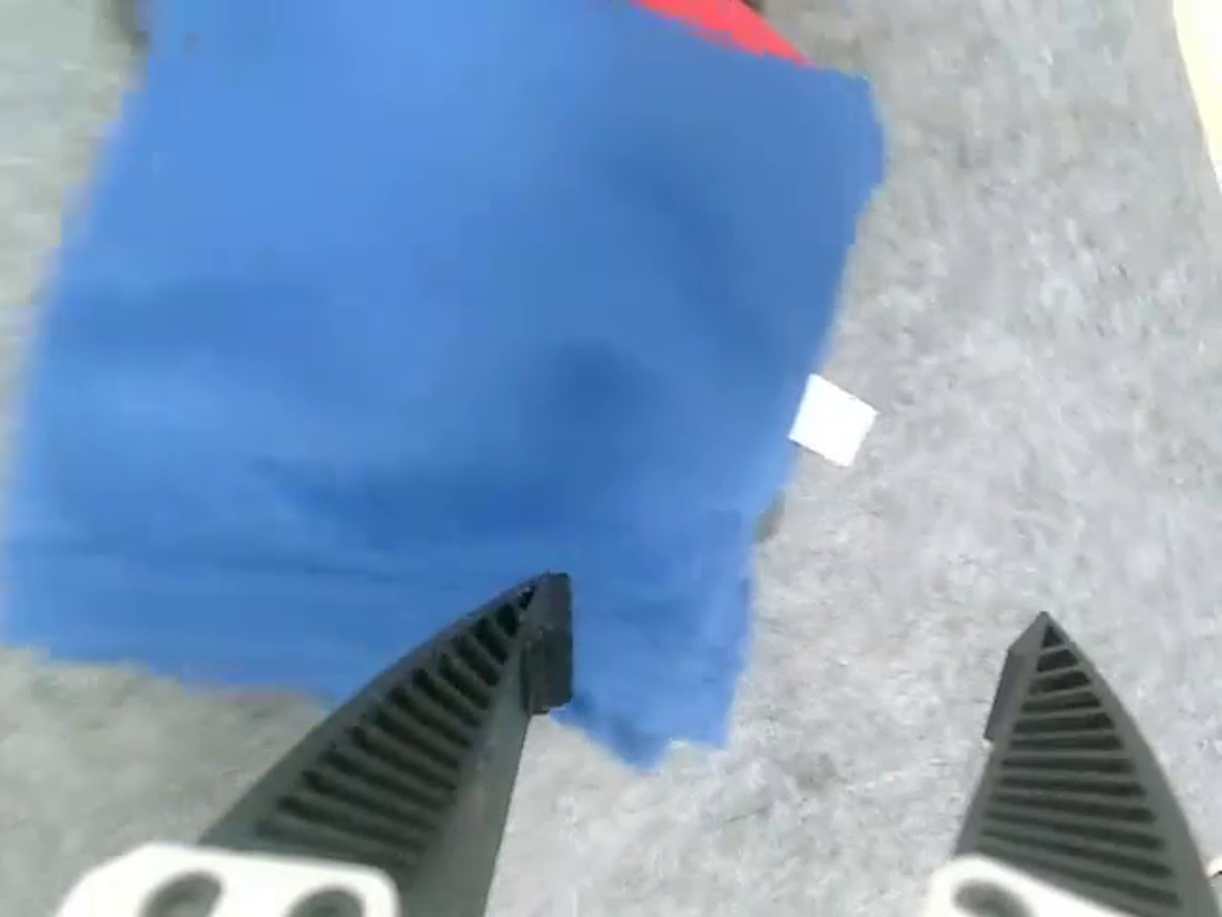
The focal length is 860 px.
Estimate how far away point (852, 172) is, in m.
0.181
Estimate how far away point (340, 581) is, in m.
0.177
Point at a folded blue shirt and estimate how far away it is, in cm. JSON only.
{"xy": [438, 325], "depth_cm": 17.3}
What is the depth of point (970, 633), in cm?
27.5
